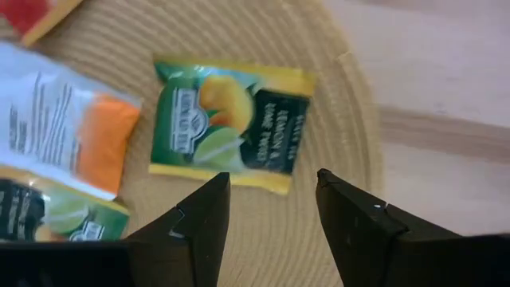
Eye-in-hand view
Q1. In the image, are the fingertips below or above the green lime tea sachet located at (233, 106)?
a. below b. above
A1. a

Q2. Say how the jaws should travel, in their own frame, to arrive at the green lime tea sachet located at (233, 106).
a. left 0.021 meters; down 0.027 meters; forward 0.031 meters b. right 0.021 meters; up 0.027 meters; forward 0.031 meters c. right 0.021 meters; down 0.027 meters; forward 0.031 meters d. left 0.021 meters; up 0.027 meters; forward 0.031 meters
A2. d

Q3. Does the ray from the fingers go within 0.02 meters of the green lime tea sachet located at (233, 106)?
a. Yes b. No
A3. b

